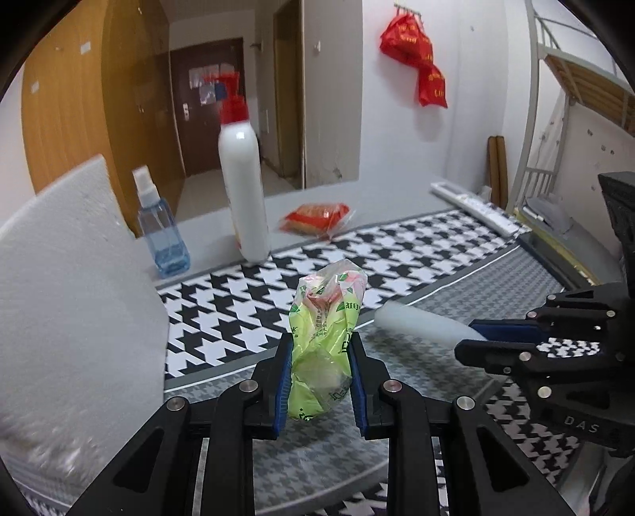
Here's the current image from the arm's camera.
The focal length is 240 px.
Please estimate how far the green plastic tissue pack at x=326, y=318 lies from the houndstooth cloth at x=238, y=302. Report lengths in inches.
Roughly 5.2in in a straight line.
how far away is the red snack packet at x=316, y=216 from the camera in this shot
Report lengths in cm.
Maybe 29.4cm.
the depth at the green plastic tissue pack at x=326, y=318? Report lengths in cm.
About 11.4cm from the camera.
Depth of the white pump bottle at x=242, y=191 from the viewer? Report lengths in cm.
That's 20.6cm.
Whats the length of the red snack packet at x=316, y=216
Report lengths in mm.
That's around 81mm.
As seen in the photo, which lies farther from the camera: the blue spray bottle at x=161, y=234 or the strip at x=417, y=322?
I'd go with the blue spray bottle.
